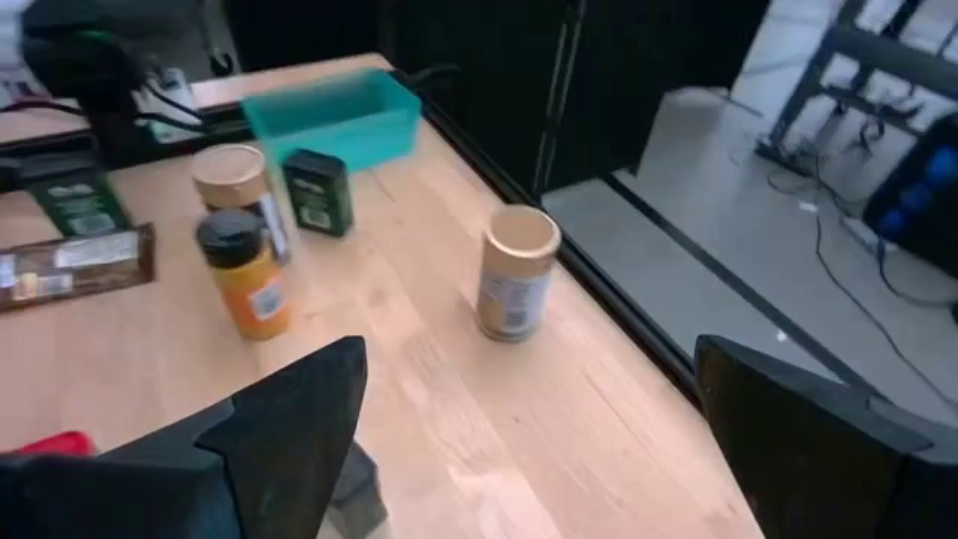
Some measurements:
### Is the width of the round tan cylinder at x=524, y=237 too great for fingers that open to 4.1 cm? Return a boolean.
true

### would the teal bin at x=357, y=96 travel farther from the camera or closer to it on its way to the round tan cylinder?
closer

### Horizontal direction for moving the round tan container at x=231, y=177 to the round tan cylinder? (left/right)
right

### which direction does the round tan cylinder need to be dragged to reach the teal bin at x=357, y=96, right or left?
left

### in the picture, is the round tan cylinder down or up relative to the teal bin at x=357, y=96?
down

